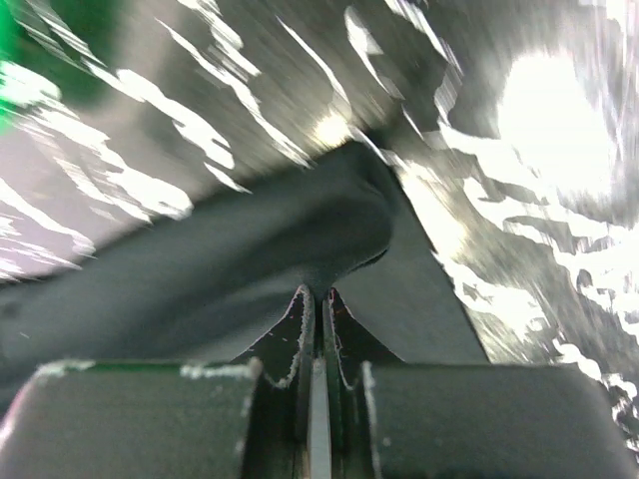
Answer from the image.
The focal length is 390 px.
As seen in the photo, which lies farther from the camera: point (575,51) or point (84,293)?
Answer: Point (84,293)
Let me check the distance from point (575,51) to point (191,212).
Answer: 7.3 in
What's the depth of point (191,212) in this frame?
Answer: 8.5 in
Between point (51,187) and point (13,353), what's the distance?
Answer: 9.7 in
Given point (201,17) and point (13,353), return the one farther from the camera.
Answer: Point (13,353)
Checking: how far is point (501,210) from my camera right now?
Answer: 6.5 in
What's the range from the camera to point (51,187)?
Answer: 9.2 in
